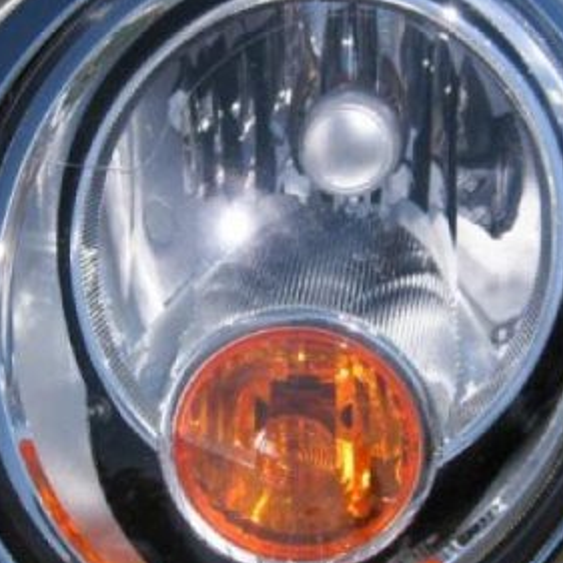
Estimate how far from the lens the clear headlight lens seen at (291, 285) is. I'd estimate 724 mm.
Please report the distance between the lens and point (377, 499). It's 709 mm away.
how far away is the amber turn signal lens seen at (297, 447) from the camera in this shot Looks like 709 mm.
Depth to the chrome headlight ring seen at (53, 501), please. I'd estimate 698 mm.
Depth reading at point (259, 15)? About 753 mm.
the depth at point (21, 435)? About 702 mm.
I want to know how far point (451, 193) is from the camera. Maybe 748 mm.
